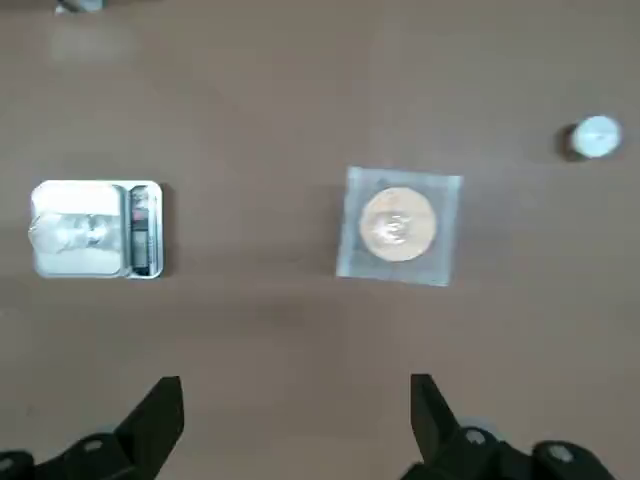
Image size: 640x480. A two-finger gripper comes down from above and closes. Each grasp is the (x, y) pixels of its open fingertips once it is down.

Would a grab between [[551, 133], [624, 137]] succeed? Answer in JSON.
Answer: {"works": true}

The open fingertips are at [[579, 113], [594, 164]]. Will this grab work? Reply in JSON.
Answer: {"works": true}

